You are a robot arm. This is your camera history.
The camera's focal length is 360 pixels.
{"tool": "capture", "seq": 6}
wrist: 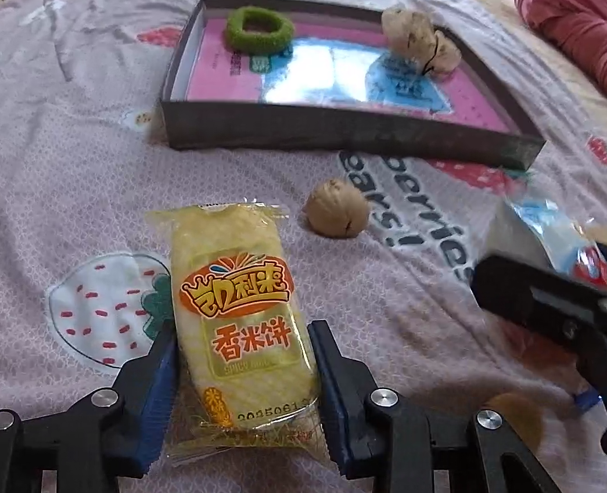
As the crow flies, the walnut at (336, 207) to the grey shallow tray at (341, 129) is 0.07 m.
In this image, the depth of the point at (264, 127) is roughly 0.22 m.
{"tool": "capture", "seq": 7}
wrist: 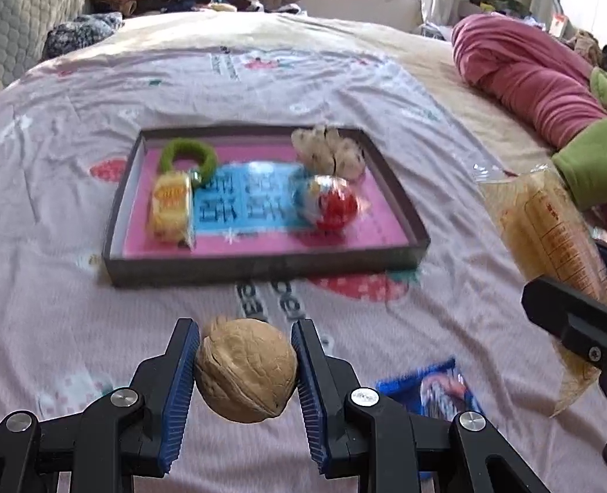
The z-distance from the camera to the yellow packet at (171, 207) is 0.33 m.
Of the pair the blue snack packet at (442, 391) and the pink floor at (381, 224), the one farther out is the pink floor.
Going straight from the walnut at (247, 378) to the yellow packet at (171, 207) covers 0.27 m.
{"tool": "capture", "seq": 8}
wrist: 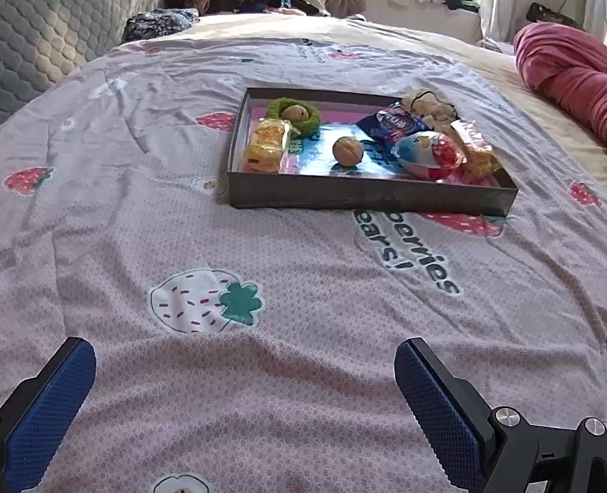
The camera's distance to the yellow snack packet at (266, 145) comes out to 0.35 m.
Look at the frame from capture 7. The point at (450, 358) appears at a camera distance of 0.27 m.
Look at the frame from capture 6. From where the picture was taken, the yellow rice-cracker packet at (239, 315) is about 0.11 m away.
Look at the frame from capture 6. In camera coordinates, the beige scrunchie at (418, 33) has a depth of 0.29 m.
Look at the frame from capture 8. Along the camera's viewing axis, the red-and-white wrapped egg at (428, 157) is 0.34 m out.
